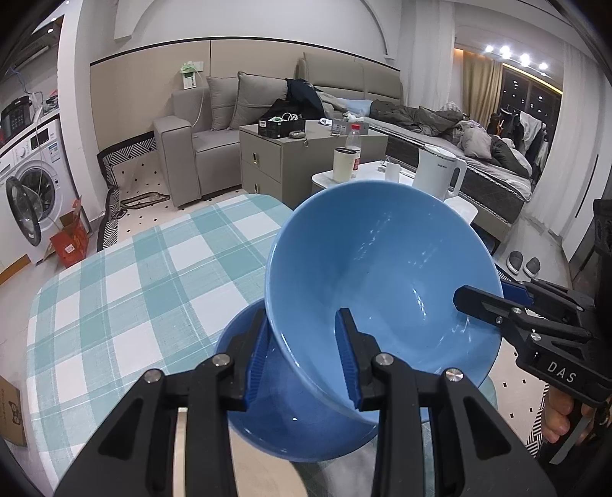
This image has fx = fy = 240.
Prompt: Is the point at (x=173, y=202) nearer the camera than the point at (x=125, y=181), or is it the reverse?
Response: point at (x=173, y=202)

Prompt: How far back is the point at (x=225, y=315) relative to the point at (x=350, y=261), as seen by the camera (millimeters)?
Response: 124

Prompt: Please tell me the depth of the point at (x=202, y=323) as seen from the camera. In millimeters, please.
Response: 302

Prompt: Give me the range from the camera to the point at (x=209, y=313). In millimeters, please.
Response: 316

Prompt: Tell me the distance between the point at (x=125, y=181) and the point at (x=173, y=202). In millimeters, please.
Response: 818

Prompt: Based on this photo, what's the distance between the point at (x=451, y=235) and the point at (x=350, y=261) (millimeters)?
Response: 89

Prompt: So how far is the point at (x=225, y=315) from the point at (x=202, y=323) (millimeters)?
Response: 35

